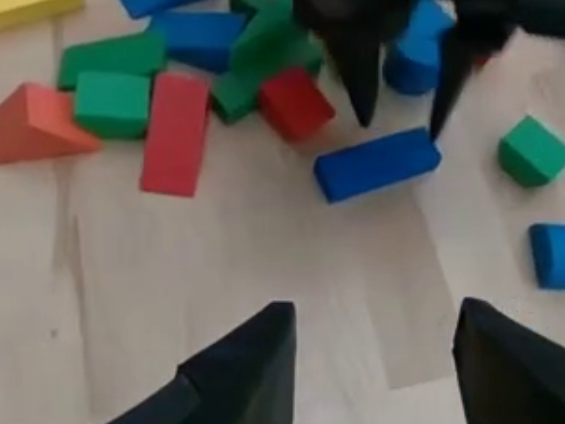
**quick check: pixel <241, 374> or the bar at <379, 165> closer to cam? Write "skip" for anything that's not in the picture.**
Pixel <241, 374>.

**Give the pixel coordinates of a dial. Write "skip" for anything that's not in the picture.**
skip

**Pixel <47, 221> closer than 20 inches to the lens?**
Yes.

